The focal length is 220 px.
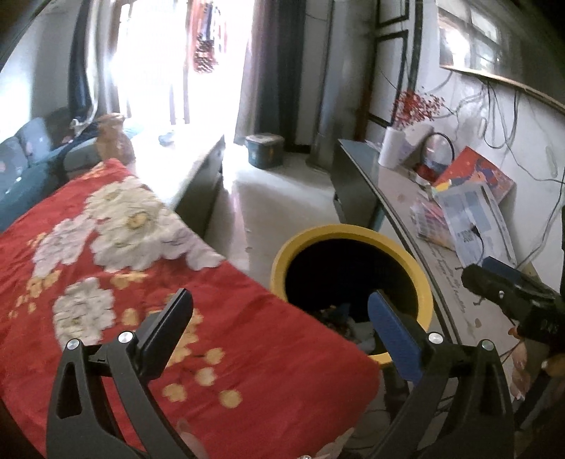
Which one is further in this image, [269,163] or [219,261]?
[269,163]

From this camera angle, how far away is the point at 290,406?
130 millimetres

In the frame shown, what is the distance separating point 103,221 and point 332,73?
1772 millimetres

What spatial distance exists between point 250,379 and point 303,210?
49.41 inches

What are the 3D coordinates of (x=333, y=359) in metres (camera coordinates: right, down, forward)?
(0.046, 0.111, 0.162)

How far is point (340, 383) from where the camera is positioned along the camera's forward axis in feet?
0.475

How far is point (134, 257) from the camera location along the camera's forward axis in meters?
0.235

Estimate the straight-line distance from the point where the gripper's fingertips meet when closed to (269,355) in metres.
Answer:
0.081

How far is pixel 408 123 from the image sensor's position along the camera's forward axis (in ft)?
2.644

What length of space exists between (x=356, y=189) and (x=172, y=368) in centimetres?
97.2

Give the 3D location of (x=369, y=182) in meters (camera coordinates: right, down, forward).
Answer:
(0.366, -0.203, 0.831)

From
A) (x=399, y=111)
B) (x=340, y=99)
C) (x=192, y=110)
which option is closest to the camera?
(x=399, y=111)

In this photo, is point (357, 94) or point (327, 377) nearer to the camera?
point (327, 377)

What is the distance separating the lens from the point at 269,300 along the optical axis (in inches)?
8.37

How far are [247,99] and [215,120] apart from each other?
0.760 m

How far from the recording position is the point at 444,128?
720 mm

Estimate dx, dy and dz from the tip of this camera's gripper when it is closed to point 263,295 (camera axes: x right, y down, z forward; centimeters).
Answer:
(-1.7, 3.0, 8.6)

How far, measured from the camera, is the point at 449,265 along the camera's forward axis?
17.95 inches

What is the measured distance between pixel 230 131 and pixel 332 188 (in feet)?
4.185

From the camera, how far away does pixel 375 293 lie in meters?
0.102

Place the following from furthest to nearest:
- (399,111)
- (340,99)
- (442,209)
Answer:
(340,99), (399,111), (442,209)

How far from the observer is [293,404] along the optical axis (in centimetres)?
13.1

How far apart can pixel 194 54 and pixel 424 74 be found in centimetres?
258.4

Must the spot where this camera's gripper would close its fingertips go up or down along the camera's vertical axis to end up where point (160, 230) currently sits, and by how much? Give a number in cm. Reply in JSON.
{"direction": "up", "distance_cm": 3.6}

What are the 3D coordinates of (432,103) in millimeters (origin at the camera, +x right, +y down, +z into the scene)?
(665, -562, 649)

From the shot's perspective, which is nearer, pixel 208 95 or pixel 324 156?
pixel 324 156

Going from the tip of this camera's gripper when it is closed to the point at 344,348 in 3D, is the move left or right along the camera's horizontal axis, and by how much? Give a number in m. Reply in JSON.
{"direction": "right", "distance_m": 0.058}
